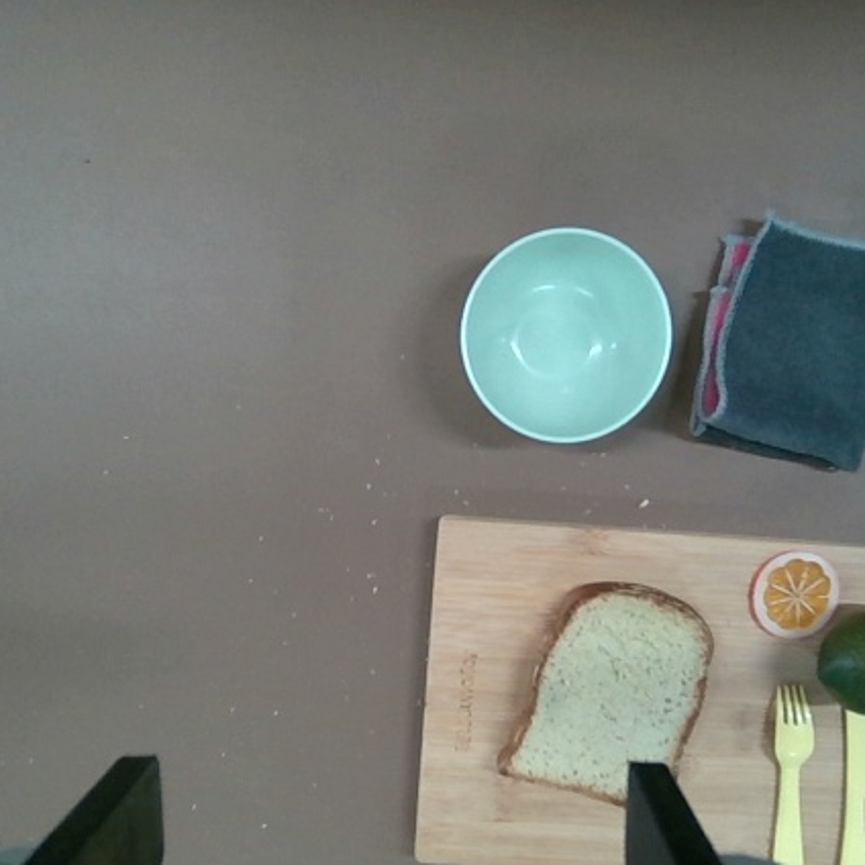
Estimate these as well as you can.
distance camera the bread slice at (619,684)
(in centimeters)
50.8 centimeters

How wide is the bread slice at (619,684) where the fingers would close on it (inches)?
4.2 inches

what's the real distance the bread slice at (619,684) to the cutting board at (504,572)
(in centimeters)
10.4 centimeters

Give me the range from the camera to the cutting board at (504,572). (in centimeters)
50.5 centimeters

